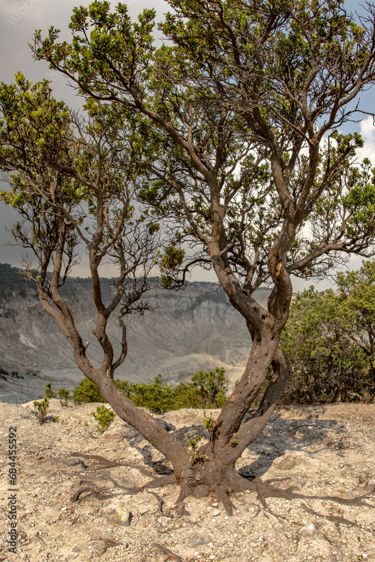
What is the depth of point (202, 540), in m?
5.11
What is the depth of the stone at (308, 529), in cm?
519.5
